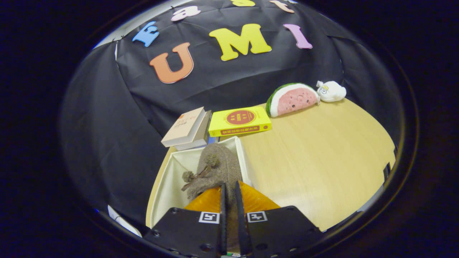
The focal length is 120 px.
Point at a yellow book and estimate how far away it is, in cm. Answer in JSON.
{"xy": [246, 120], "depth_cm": 50.4}
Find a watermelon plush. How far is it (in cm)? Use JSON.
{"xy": [294, 97], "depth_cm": 47.5}
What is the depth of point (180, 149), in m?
0.519
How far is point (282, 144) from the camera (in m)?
0.398
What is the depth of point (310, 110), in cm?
52.0
